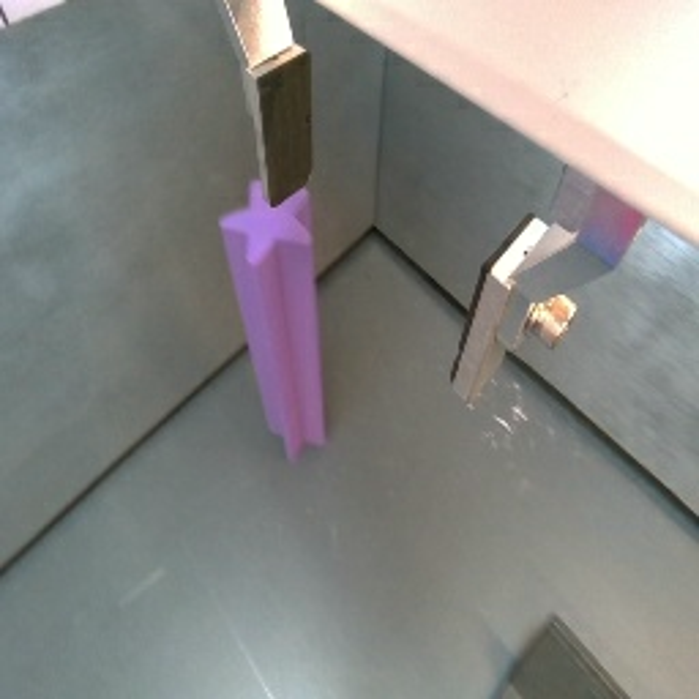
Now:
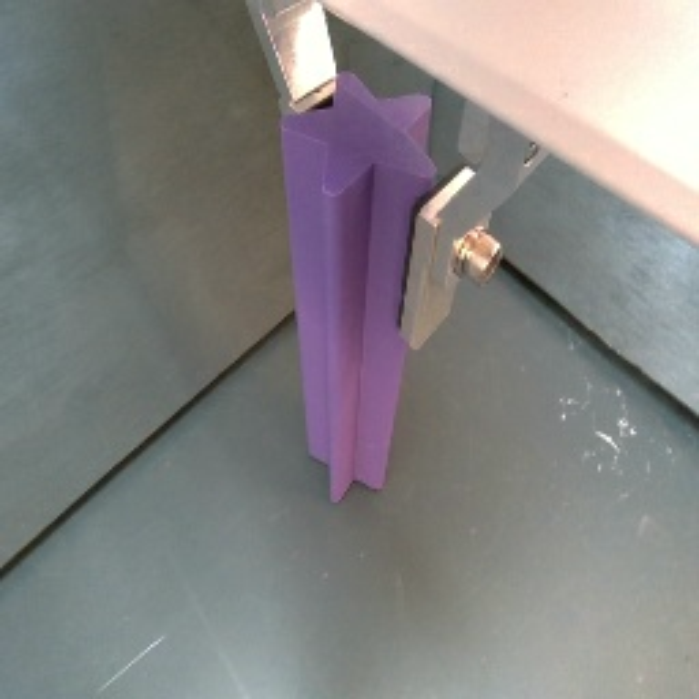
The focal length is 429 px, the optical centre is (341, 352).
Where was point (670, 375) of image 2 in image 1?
[553, 372]
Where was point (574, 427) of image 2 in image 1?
[478, 413]
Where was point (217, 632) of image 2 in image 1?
[202, 566]
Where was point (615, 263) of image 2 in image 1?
hidden
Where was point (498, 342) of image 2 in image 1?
[425, 348]
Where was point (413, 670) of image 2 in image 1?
[342, 590]
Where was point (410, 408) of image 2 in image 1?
[352, 402]
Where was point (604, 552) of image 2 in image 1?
[491, 507]
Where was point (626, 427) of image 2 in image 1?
[519, 413]
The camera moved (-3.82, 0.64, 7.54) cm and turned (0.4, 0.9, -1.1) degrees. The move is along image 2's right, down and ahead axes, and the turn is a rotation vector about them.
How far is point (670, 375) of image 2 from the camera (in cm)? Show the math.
Match in image 1: (553, 372)
Lens distortion: small
Without the rotation = (553, 372) rotated by (-0.4, -0.9, 1.1) degrees = (544, 379)
Shift in x = 544 − 670 = -126 px
Pixels from centre = 544 − 341 = 203 px
Depth = (focal length × move right − pixels from centre × move ahead) / shift = (429 × (-3.82) − 203 × 7.54) / (-126) = (-1638.78 − 1530.62) / (-126) = -3169.4 / (-126) = 25.2 cm
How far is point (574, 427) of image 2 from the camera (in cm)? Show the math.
Match in image 1: (478, 413)
Lens distortion: small, but non-square pixels can throw off triangulation
Depth by eye ≈ 25.0 cm
